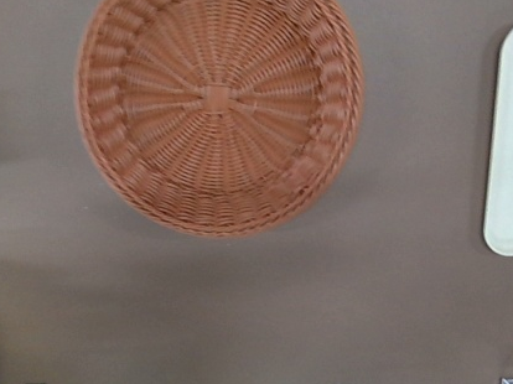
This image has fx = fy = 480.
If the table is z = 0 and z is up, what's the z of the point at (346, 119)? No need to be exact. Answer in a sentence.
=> Its height is 53 mm.
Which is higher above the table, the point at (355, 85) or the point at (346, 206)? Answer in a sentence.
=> It's the point at (355, 85).
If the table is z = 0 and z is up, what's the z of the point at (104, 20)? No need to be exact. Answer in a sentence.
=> Its height is 53 mm.
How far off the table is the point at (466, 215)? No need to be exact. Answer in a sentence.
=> It's 0 mm up.
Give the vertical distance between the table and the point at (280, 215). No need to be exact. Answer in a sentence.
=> It's 55 mm up.
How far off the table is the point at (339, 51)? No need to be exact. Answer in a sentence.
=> It's 50 mm up.
